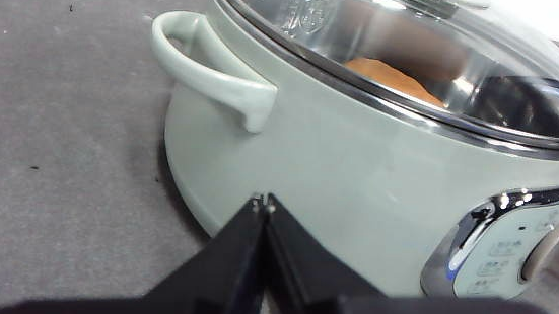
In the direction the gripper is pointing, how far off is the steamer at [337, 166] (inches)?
2.6 inches along the approach axis.
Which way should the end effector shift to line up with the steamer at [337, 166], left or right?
Right!
